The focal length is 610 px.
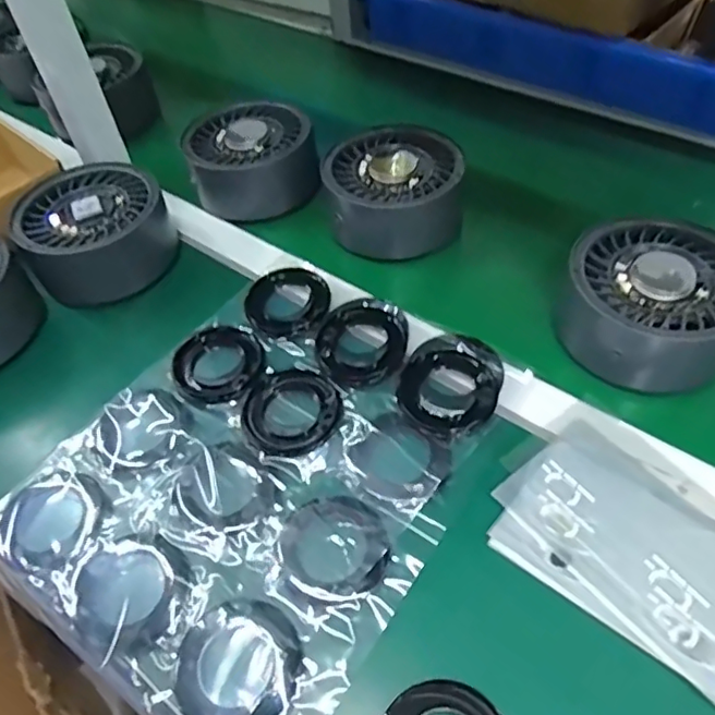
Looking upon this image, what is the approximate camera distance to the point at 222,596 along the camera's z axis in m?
0.404

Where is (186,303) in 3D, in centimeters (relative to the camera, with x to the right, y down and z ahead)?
(-18.2, -5.8, 65.5)

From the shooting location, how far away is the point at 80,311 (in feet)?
1.908

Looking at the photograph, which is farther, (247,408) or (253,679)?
(247,408)

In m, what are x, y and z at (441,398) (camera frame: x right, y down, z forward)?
(0.067, 0.033, 0.488)

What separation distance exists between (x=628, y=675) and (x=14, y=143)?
0.820 m

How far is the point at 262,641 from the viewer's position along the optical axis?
38.1 cm

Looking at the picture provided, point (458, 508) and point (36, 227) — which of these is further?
point (36, 227)

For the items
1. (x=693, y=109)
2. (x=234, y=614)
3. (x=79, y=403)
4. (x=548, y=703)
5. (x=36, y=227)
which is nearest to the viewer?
(x=548, y=703)

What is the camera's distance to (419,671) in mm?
375

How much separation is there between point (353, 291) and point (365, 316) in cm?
3.4

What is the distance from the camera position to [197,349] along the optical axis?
0.538m

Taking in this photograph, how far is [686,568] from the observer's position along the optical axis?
0.392 metres

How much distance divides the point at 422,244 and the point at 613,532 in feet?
1.077

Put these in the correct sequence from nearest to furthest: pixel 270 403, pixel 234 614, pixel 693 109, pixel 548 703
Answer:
pixel 548 703 < pixel 234 614 < pixel 270 403 < pixel 693 109

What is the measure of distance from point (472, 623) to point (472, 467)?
0.108 metres

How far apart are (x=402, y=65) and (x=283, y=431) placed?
2.165ft

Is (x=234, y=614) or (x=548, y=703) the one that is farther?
(x=234, y=614)

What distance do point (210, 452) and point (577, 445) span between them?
0.275 metres

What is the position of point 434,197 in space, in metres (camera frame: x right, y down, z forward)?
(0.072, -0.150, 0.576)

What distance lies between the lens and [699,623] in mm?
370

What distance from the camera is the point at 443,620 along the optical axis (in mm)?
391

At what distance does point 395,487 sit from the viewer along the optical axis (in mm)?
437
